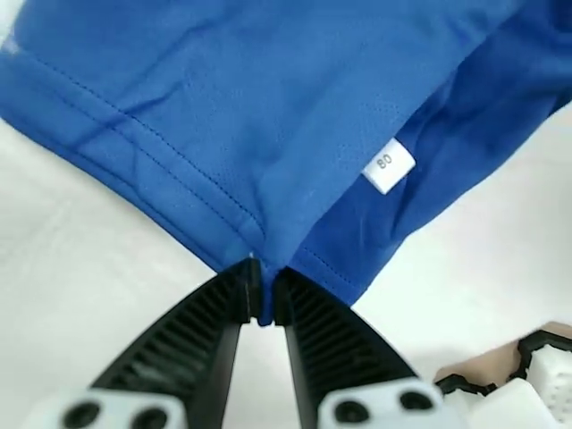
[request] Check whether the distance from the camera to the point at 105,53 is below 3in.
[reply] Nope
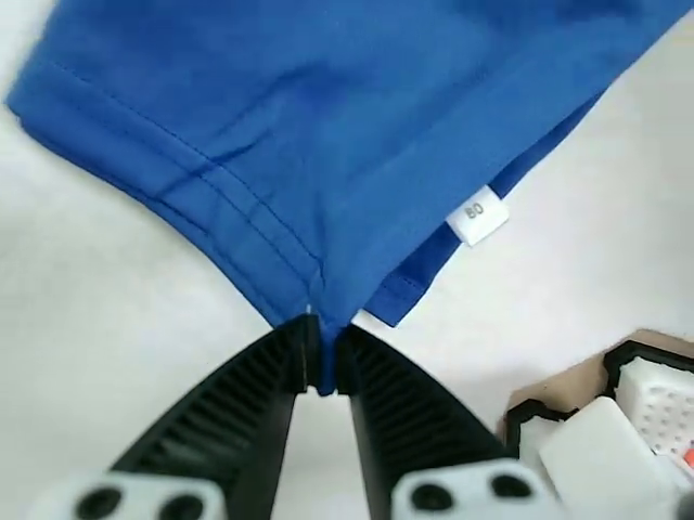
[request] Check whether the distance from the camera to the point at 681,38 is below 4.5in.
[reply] Nope
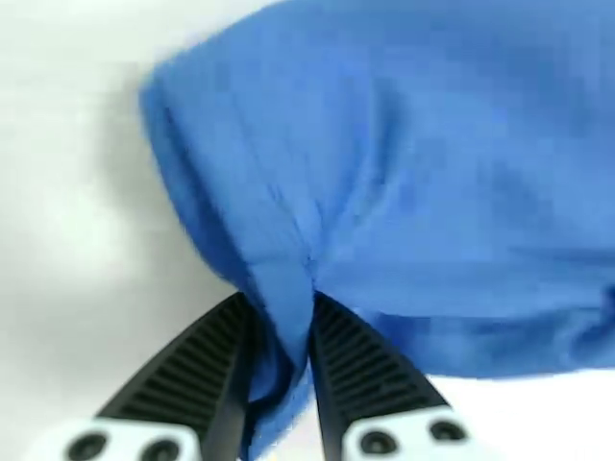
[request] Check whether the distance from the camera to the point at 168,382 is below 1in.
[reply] Nope
